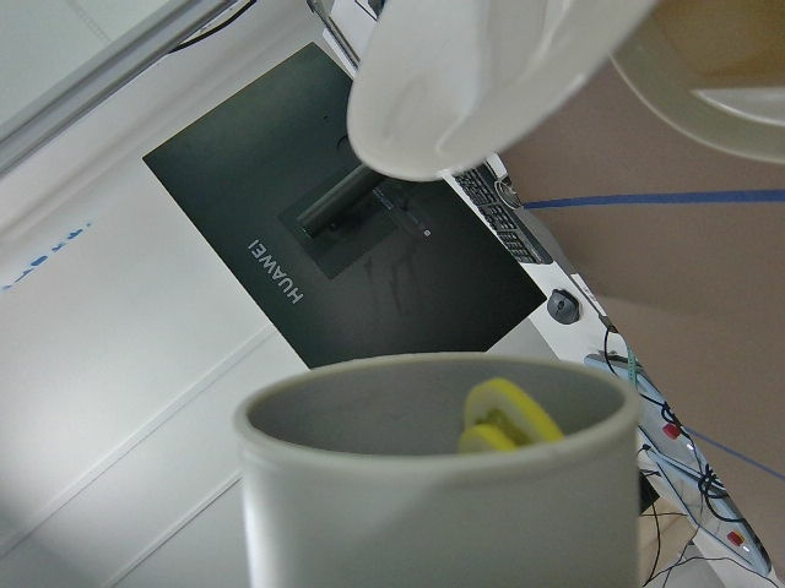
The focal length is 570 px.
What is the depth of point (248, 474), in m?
0.102
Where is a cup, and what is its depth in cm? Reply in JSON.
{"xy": [361, 495], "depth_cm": 8.5}
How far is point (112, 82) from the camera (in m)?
0.573
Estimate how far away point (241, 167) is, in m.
0.817
